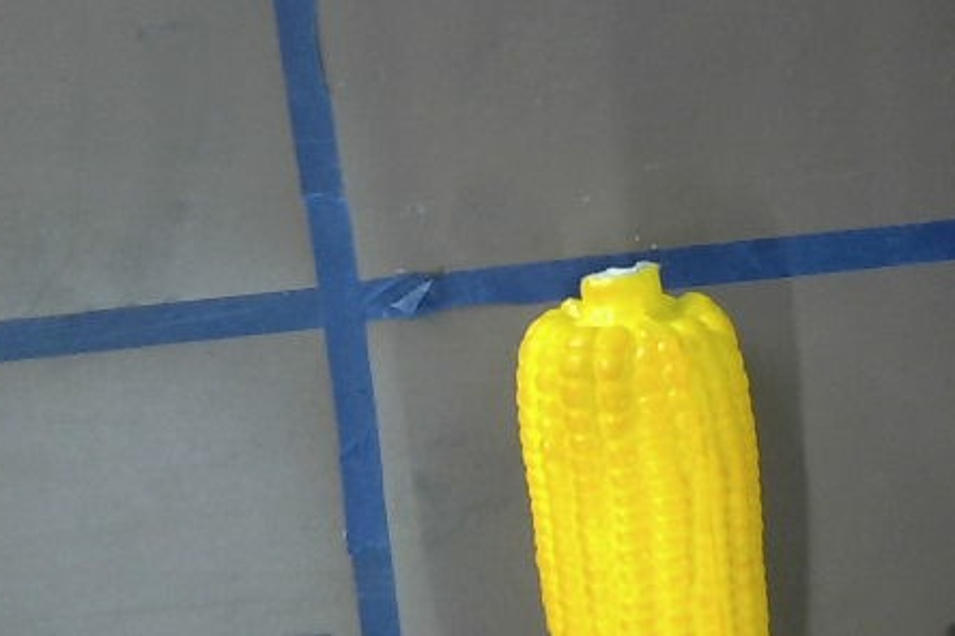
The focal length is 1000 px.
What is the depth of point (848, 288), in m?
0.237
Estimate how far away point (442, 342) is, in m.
0.238
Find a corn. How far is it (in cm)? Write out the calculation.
Location: (633, 400)
Edge pixels: (536, 554), (760, 529)
Size in pixels = √((760 - 536)² + (554 - 529)²) = 225 px
Physical size ≈ 4.8 cm
Distance from the camera = focal length · physical size / size in pixels = 1000 · 4.8 / 225 = 21.3 cm
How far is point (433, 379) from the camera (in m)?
0.239
